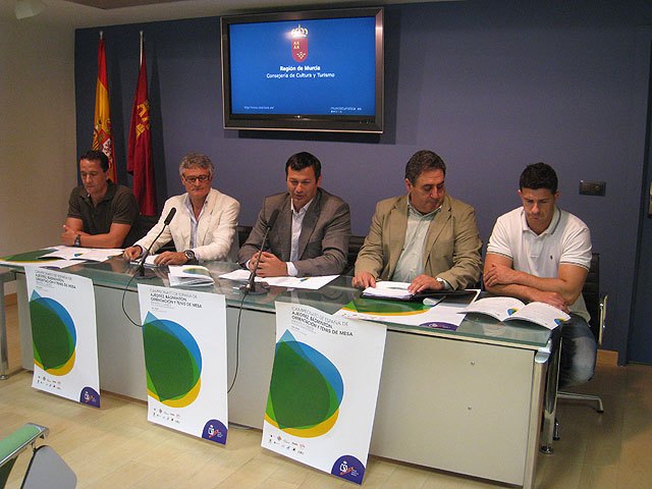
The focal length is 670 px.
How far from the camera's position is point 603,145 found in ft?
13.0

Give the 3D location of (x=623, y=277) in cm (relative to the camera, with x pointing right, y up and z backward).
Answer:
(175, -19, -396)

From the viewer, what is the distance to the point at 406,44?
4.35 m

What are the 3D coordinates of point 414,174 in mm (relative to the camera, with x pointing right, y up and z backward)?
(412, 326, -3146)

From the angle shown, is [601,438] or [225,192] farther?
[225,192]

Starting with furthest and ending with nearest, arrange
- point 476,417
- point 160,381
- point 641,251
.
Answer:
point 641,251, point 160,381, point 476,417

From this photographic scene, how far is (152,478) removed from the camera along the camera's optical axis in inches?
105

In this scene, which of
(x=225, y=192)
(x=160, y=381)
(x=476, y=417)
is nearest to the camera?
(x=476, y=417)

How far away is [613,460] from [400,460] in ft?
3.04

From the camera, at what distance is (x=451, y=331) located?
2.39 metres

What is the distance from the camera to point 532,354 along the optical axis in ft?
7.79

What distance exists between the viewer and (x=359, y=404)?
255 centimetres

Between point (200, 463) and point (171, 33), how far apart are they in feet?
11.6

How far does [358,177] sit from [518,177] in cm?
108

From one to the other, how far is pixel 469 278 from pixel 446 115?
1.59 meters

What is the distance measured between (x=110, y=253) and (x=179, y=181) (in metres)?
1.74

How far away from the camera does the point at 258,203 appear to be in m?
5.01

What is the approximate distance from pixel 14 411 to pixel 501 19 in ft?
11.4

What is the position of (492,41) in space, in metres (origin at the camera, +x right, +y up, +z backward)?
(1.02, 1.24, -4.12)

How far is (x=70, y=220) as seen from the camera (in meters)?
4.21

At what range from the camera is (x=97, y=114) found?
5402 mm

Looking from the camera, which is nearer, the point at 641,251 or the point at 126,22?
the point at 641,251

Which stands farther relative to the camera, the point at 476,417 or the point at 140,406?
the point at 140,406
